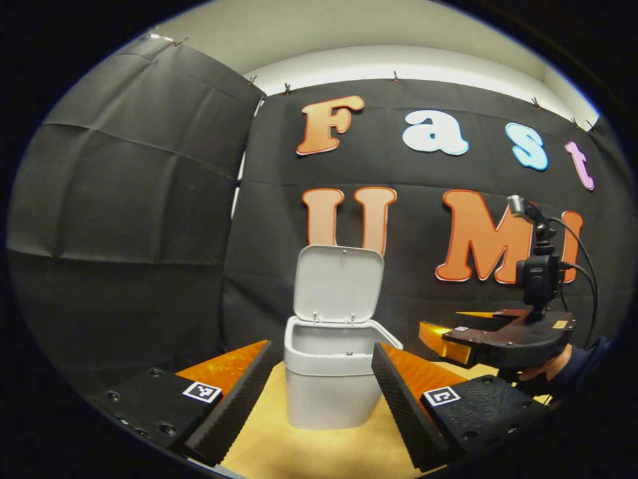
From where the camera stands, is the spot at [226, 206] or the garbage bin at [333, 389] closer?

The garbage bin at [333, 389].

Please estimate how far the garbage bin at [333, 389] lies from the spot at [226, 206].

86.6 centimetres.

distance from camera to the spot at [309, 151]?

88.4 centimetres.

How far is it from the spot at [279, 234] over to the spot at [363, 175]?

43.1 centimetres.

